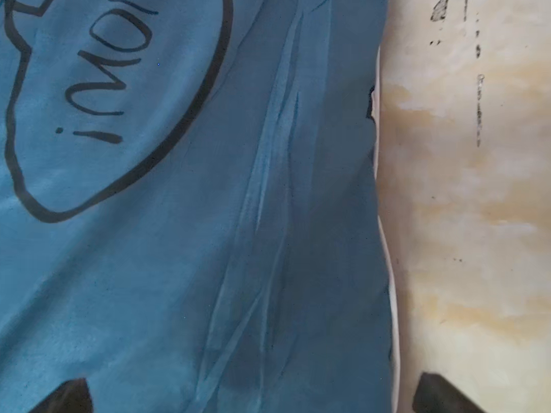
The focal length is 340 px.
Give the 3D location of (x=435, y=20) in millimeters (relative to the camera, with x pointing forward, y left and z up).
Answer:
(235, -102, 112)

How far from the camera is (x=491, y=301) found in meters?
0.170

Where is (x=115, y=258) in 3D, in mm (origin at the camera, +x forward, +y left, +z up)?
(139, 69, -21)

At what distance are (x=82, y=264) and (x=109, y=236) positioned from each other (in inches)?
0.63

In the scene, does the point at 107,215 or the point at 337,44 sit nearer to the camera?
the point at 107,215

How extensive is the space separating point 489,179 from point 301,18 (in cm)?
12.6

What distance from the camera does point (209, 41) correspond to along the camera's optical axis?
0.170m

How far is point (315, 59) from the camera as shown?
185 mm

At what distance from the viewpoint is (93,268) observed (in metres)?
0.138

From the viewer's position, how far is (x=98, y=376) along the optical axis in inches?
5.22

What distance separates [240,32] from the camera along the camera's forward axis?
0.175 meters

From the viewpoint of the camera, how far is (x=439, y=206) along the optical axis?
0.198m

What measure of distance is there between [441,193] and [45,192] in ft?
0.668

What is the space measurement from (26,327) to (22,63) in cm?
12.9

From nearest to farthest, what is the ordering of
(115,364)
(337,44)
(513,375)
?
(115,364) < (513,375) < (337,44)

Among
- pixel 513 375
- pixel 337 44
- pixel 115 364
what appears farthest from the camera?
pixel 337 44

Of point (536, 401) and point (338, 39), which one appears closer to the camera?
point (536, 401)

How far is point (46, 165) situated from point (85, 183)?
0.97 inches

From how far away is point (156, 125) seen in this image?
15.6 centimetres

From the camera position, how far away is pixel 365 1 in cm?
20.7

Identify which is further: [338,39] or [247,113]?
[338,39]

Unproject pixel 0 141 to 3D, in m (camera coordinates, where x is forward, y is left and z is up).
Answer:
(0.161, 0.140, 0.031)

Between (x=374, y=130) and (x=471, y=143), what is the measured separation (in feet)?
0.173
